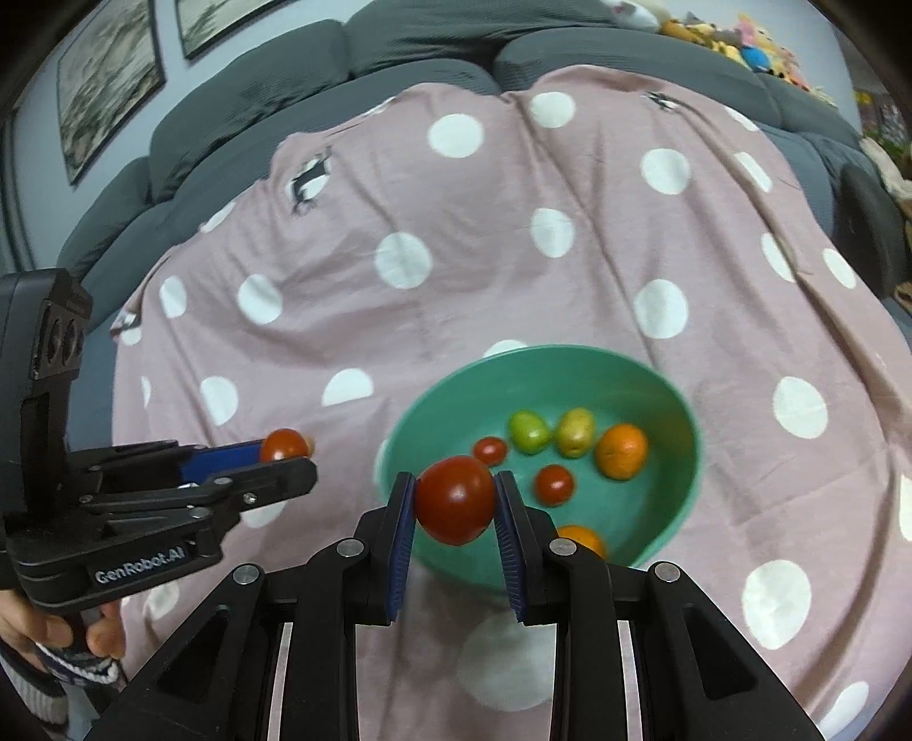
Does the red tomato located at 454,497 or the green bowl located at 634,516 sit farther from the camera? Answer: green bowl
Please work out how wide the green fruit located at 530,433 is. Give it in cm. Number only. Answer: 3.3
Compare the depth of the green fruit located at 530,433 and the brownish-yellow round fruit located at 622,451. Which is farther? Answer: green fruit
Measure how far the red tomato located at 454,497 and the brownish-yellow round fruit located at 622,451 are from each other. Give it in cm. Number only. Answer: 17.4
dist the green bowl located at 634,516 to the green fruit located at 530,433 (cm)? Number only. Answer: 11.0
